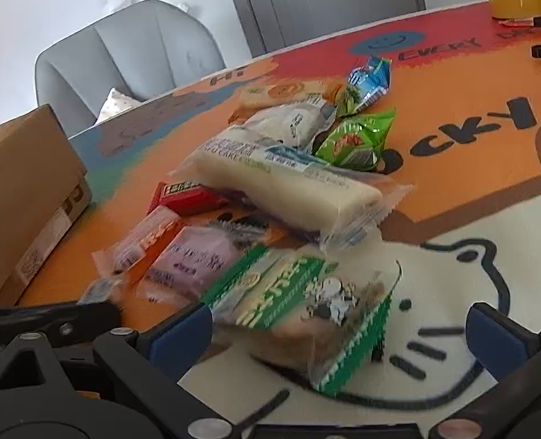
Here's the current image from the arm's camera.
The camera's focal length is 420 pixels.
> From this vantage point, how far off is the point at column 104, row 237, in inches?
12.2 in.
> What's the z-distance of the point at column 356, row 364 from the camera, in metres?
0.143 m.
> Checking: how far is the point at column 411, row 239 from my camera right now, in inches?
7.8 in.
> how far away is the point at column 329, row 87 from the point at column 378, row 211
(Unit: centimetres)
17.0 cm.
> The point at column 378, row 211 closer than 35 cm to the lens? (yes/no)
Yes.
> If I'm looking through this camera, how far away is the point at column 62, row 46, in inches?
35.4 in.
